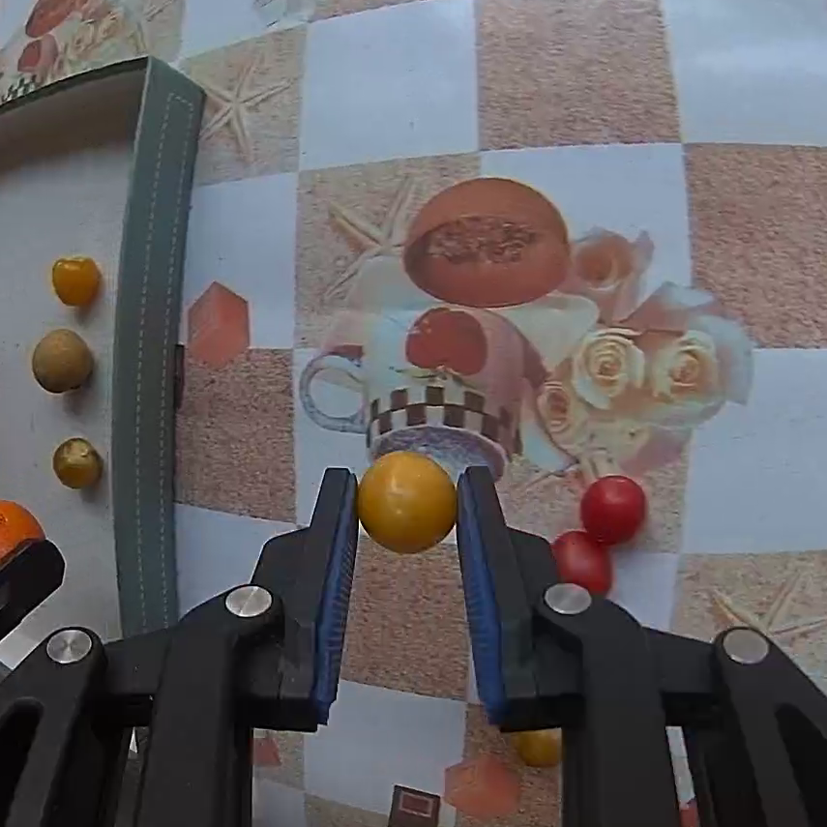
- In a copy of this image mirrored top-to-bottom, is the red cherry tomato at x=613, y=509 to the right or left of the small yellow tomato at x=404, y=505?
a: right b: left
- a: right
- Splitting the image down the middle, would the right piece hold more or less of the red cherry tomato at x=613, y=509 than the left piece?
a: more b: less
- a: more
